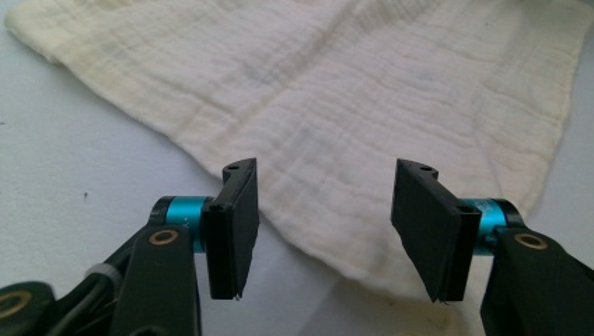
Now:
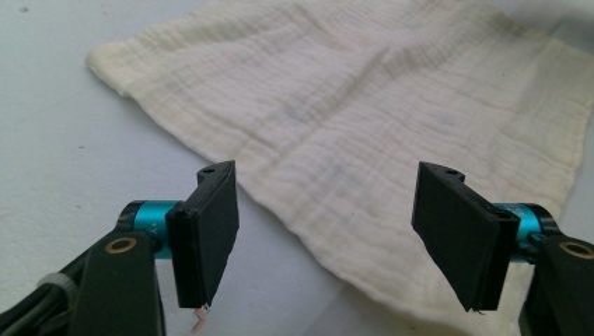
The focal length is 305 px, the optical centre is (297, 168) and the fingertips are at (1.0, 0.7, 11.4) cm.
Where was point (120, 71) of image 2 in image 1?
[48, 34]
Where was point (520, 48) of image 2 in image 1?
out of view
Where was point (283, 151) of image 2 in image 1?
[242, 116]
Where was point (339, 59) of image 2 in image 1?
[306, 13]
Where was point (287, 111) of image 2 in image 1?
[247, 71]
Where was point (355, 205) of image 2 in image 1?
[325, 172]
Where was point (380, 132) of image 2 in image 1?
[352, 91]
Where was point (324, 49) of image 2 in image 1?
[289, 3]
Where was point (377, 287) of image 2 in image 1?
[350, 262]
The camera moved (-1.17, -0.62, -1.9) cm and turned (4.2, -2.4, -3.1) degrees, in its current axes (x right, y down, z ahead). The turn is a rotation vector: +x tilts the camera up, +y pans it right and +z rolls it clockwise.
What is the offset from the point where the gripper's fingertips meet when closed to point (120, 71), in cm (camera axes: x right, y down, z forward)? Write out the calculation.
In image 1: (48, 34)
Lens distortion: small
Corrected for the turn = (48, 34) rotated by (-4.2, 2.4, 3.1) degrees = (82, 52)
Parallax in x = 82 − 120 = -38 px
Pixels from centre = 82 − 297 = -215 px
Depth = (focal length × move right − pixels from centre × move ahead) / parallax = (305 × (-1.17) − (-215) × (-1.9)) / (-38) = (-356.85 − 408.5) / (-38) = -765.35 / (-38) = 20.1 cm
Right of the camera = (x − centre x) × depth / focal length = (120 − 297) × 20.1 / 305 = -11.7 cm
Down from the camera = (y − centre y) × depth / focal length = (71 − 168) × 20.1 / 305 = -6.4 cm
Offset = (right, down, depth) − fingertips = (-11.7, -6.4, 20.1) − (1.0, 0.7, 11.4) = (-12.7, -7.1, 8.7) cm
Would closing now pinch that exact spot? no
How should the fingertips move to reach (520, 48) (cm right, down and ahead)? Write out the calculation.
In image 1: out of view, so can't triangulate
Depth ≈ 26.0 cm
Right of the camera ≈ 19.2 cm
Down from the camera ≈ -10.4 cm
Offset = (right, down, depth) − fingertips = (19.2, -10.4, 26.0) − (1.0, 0.7, 11.4) = (18.2, -11.1, 14.6) cm
Would closing now pinch that exact spot? no
